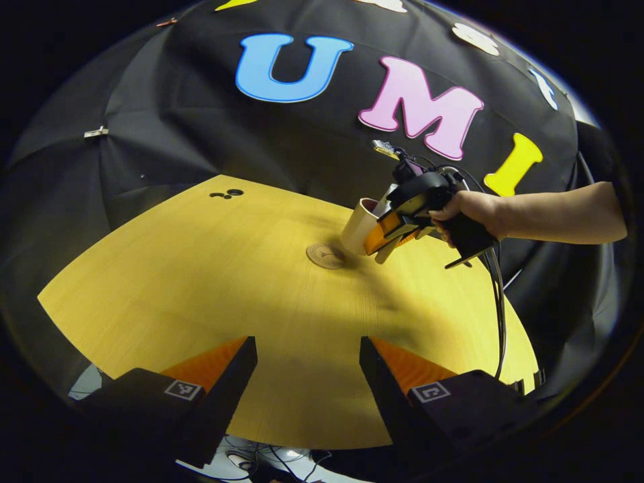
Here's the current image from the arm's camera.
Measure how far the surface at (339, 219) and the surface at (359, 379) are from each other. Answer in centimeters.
Straight-line distance, the surface at (339, 219) to the surface at (359, 379): 48.3 cm.
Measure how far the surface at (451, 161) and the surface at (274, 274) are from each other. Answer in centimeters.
Straight-line distance, the surface at (451, 161) to the surface at (274, 274): 62.4 cm.
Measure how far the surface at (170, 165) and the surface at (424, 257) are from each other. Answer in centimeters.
Straight-line distance, the surface at (170, 165) to the surface at (424, 257): 87.1 cm.
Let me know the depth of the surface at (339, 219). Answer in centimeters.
In camera coordinates, the surface at (339, 219) has a depth of 61.9 cm.
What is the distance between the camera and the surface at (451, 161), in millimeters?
The z-distance from the camera to the surface at (451, 161) is 538 mm.
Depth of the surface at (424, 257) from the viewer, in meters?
Relative to the camera, the surface at (424, 257) sits at a depth of 0.598 m.
